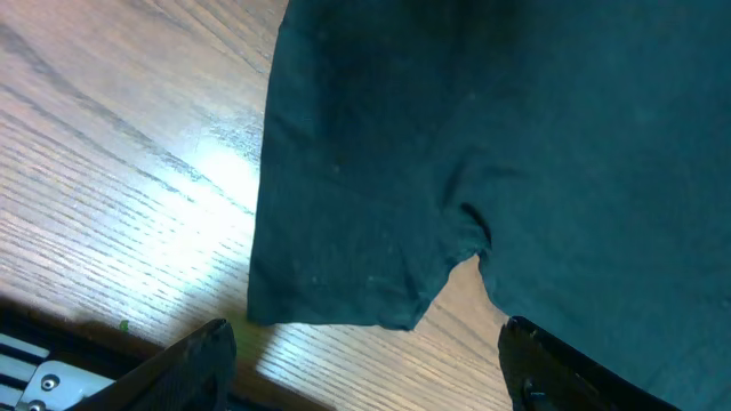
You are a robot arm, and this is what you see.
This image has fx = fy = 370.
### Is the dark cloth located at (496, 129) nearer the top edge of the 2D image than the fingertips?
yes

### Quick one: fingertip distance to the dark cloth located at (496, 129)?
20 cm

